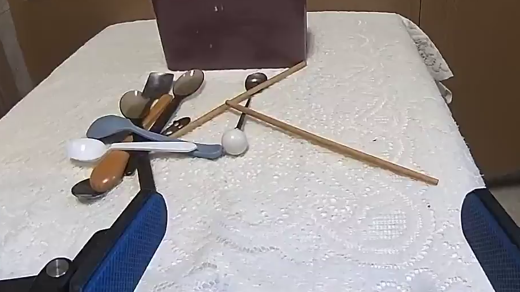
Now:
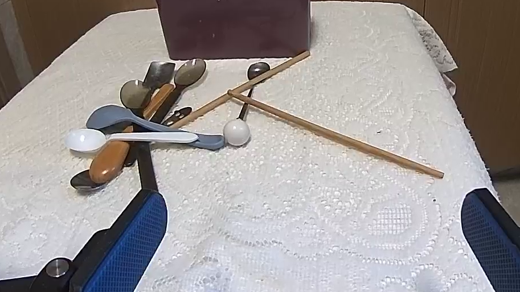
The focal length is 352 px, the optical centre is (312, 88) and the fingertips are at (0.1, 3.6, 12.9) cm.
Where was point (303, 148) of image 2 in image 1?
[300, 157]
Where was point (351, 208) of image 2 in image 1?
[347, 215]
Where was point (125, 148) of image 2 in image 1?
[124, 157]
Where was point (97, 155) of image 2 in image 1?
[97, 164]
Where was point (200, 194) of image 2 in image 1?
[198, 202]
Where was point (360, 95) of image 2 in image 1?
[355, 104]
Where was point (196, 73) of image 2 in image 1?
[194, 84]
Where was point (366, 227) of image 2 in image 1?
[361, 233]
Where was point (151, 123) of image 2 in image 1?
[150, 133]
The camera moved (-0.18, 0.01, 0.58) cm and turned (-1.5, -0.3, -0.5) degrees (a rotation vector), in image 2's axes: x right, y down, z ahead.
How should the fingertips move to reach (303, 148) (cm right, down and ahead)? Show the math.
Match in image 1: (300, 157)
Lens distortion: small
With the camera's turn undone = (300, 157) rotated by (1.5, 0.3, 0.5) degrees = (301, 147)
Shift in x = 301 - 303 = -2 px, too small to triangulate
Depth by eye ≈ 27.2 cm
Right of the camera = (x - centre x) · depth / focal length = (303 - 312) · 27.2 / 352 = -0.7 cm
Down from the camera = (y - centre y) · depth / focal length = (148 - 88) · 27.2 / 352 = 4.6 cm
From the fingertips = (right, down, depth) - fingertips = (-0.7, 4.6, 27.2) - (0.1, 3.6, 12.9) = (-0.8, 1.0, 14.3) cm
Between the fingers? no
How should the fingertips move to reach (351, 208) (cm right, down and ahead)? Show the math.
Match in image 1: (347, 215)
Lens distortion: small
With the camera's turn undone = (347, 215) rotated by (1.5, 0.3, 0.5) degrees = (347, 205)
Shift in x = 347 - 351 = -4 px, too small to triangulate
Depth by eye ≈ 21.9 cm
Right of the camera ≈ 2.5 cm
Down from the camera ≈ 7.9 cm
From the fingertips = (right, down, depth) - fingertips = (2.5, 7.9, 21.9) - (0.1, 3.6, 12.9) = (2.4, 4.3, 9.0) cm
Between the fingers? no
